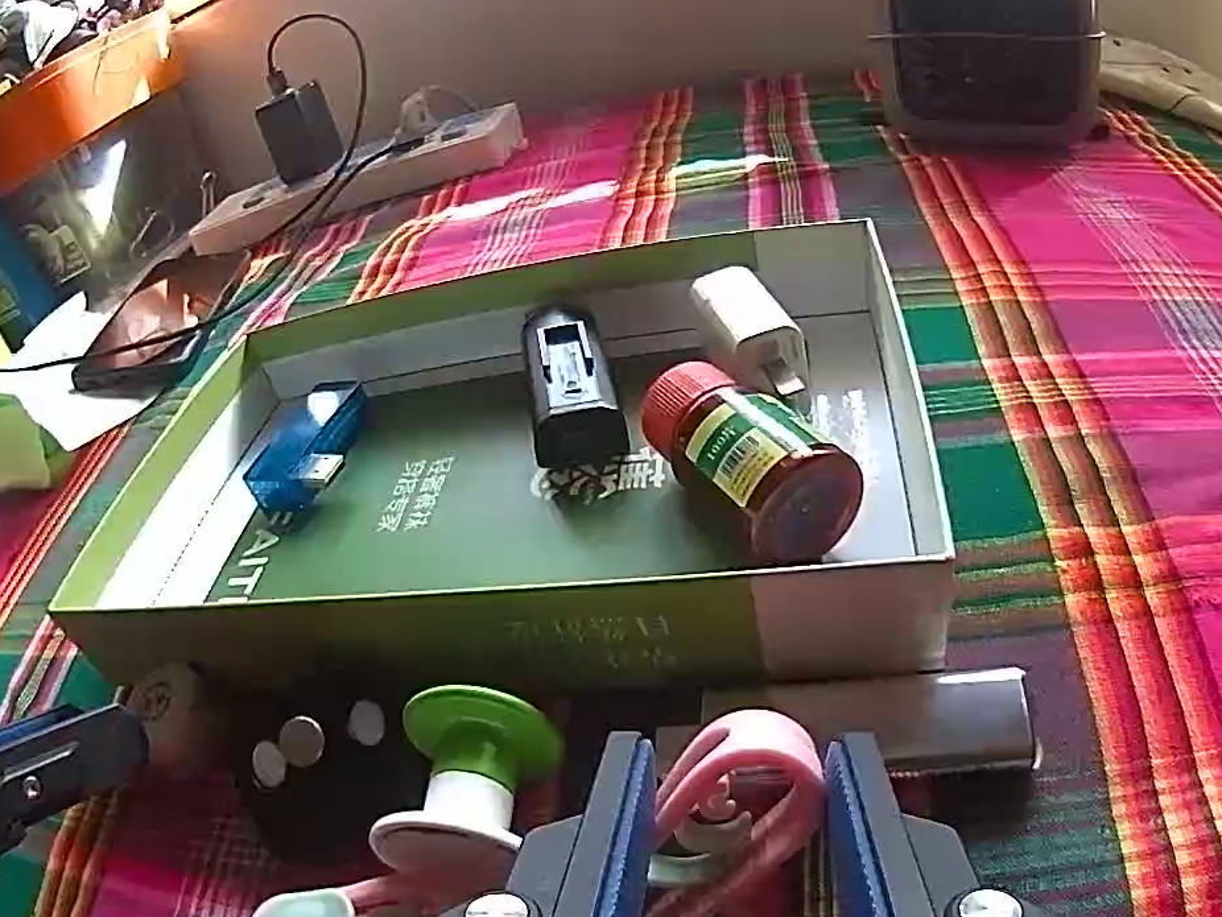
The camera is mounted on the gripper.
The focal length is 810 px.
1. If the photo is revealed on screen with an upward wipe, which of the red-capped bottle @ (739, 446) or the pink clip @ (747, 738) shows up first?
the pink clip
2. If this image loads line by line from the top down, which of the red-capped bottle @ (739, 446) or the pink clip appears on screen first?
the red-capped bottle
